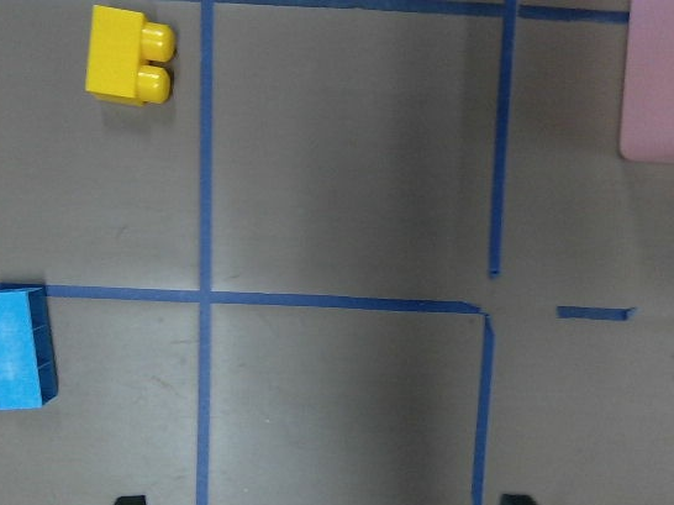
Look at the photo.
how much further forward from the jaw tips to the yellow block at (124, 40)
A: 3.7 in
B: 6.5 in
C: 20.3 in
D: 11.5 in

D: 11.5 in

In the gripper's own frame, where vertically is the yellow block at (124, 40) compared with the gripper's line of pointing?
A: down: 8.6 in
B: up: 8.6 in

B: up: 8.6 in

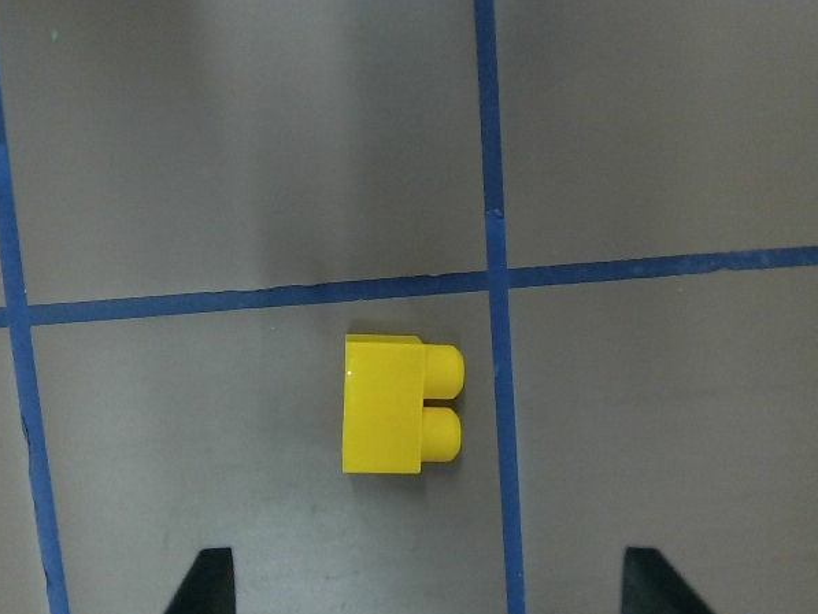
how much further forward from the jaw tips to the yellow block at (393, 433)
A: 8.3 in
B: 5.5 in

B: 5.5 in

